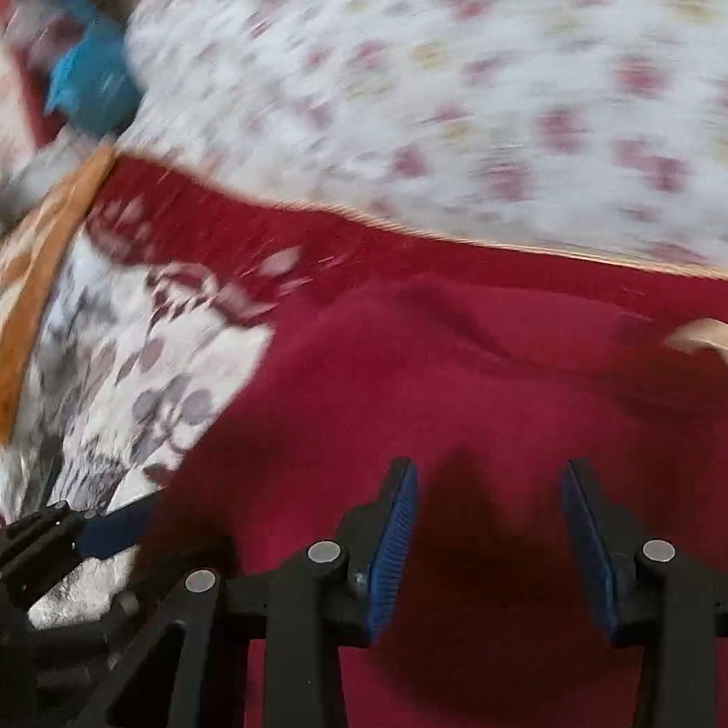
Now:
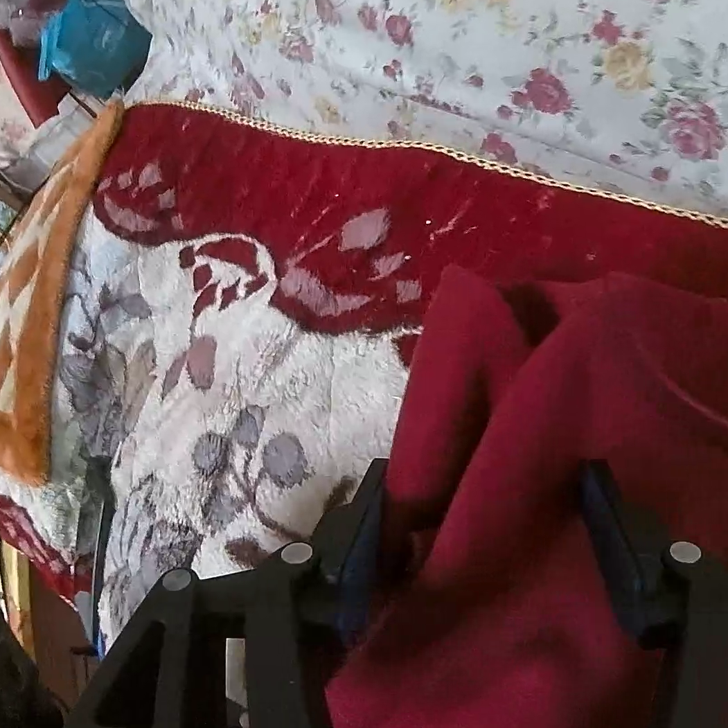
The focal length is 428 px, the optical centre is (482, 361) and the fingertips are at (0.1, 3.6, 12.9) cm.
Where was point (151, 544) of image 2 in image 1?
[86, 479]
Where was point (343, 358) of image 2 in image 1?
[252, 340]
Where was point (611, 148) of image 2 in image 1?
[452, 200]
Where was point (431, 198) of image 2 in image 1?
[331, 242]
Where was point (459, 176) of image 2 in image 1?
[352, 229]
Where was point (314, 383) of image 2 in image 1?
[228, 356]
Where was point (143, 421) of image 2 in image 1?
[97, 400]
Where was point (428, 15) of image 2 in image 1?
[342, 106]
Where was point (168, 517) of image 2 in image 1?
[104, 452]
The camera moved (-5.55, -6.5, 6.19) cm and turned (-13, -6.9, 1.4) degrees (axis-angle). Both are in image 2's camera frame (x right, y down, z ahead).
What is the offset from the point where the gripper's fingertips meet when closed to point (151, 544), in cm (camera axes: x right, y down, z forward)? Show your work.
In image 1: (86, 479)
Lens distortion: large, but it has little effect on this depth
Corrected for the turn = (86, 479) rotated by (13, 6.9, -1.4) degrees = (185, 381)
Shift in y = 381 - 544 = -163 px
Pixels from centre = 381 - 361 = 20 px
Depth = (focal length * move down - pixels from centre * move ahead) / shift = (428 * (-6.5) - 20 * 6.19) / (-163) = (-2782 - 123.8) / (-163) = -2905.8 / (-163) = 17.8 cm
Right of the camera ~ -19.5 cm
Down from the camera ~ 10.8 cm
Offset = (right, down, depth) - fingertips = (-19.5, 10.8, 17.8) - (0.1, 3.6, 12.9) = (-19.6, 7.2, 4.9) cm
Between the fingers? no
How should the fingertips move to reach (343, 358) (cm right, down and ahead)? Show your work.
In image 1: (252, 340)
Lens distortion: large, but it has little effect on this depth
Corrected for the turn = (252, 340) rotated by (13, 6.9, -1.4) degrees = (307, 249)
Shift in y = 249 - 358 = -109 px
Pixels from centre = 249 - 361 = -112 px
Depth = (focal length * move down - pixels from centre * move ahead) / shift = (428 * (-6.5) - (-112) * 6.19) / (-109) = (-2782 - (-693.28)) / (-109) = -2088.72 / (-109) = 19.2 cm
Right of the camera ~ -6.5 cm
Down from the camera ~ -0.1 cm
Offset = (right, down, depth) - fingertips = (-6.5, -0.1, 19.2) - (0.1, 3.6, 12.9) = (-6.6, -3.7, 6.3) cm
Between the fingers? no
